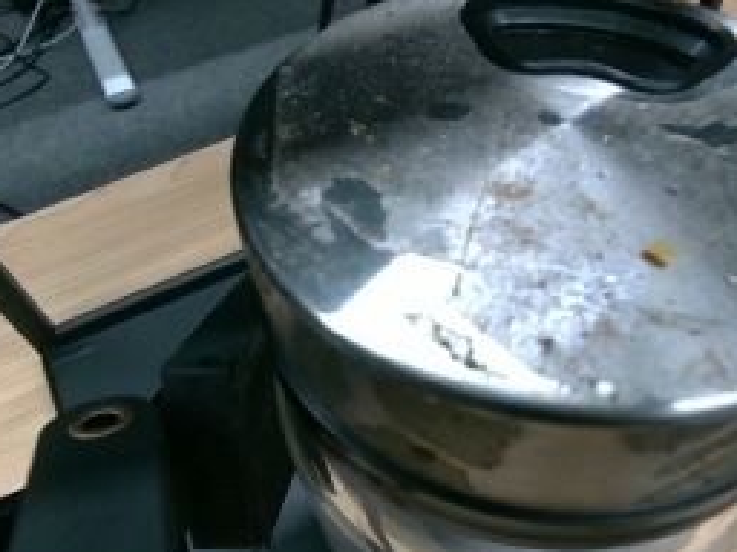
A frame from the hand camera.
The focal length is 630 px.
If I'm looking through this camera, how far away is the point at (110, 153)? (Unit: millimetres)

1529 millimetres

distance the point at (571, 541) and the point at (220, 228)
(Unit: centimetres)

28.9 centimetres

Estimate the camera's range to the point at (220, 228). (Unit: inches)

12.9 inches

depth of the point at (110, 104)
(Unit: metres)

1.666 metres

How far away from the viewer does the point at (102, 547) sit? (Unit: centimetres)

5.7 centimetres

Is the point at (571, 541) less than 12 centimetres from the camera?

Yes

